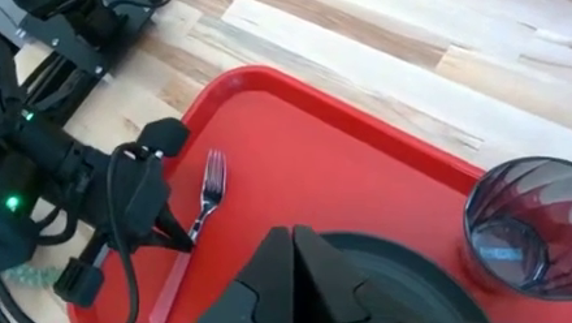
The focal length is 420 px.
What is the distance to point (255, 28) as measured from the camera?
0.533 m

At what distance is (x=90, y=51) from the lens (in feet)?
1.831

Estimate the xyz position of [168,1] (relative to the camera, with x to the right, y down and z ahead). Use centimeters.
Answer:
(-16.9, -22.7, 58.9)

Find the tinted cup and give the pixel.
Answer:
(549, 227)

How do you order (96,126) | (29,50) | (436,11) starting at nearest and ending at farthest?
1. (436,11)
2. (96,126)
3. (29,50)

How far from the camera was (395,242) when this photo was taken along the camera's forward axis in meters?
0.366

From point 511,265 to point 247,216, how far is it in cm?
24.1

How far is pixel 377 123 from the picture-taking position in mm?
429

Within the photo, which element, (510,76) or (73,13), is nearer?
(510,76)

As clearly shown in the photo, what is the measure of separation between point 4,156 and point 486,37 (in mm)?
456

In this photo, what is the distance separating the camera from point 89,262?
1.118ft

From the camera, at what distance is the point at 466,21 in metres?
0.467

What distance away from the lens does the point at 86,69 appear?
55.3 centimetres

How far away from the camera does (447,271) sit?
37.9cm

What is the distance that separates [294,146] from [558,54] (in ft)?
0.882

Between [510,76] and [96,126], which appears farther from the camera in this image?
[96,126]

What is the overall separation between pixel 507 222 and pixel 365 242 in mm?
116

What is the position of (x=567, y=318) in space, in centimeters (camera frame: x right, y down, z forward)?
(22.0, 12.4, 34.7)
